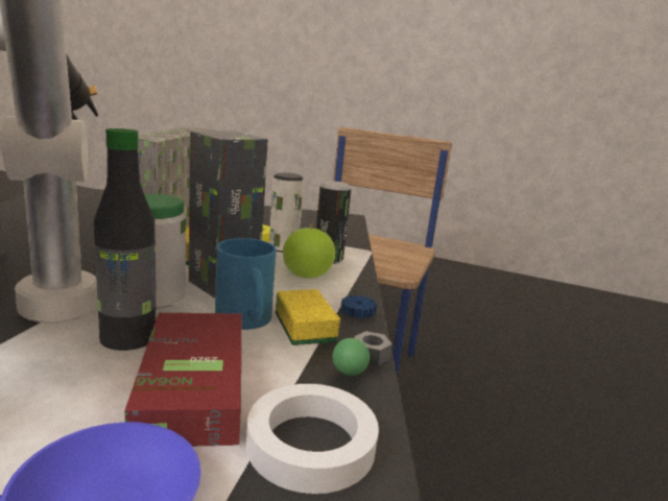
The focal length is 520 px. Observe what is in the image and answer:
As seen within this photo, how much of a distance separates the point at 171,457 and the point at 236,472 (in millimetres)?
52

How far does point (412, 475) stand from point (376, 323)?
27.5 centimetres

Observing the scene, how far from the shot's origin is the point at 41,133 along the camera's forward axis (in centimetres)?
54.1

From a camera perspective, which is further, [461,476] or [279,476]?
[461,476]

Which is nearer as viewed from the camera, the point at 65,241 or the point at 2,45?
the point at 65,241

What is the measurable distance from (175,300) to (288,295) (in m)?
0.146

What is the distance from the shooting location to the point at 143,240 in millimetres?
532

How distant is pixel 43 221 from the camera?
1.888 ft

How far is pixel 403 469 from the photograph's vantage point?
0.431 metres

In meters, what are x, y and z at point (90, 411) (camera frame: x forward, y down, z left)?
(0.459, 0.143, 0.217)

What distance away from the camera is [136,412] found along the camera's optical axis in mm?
410

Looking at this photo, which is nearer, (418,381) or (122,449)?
(122,449)

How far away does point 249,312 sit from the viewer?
2.029 ft

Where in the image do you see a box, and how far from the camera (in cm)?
(191, 378), 45.8 cm

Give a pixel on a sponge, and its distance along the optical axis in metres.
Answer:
[307, 317], 0.606 metres

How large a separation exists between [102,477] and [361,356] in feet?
0.856

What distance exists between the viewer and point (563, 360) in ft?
7.096

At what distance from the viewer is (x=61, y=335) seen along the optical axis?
57.6 cm

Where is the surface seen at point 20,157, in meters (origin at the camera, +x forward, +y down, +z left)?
(0.540, -0.098, 0.328)

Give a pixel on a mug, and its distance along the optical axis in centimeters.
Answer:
(243,280), 60.9 centimeters
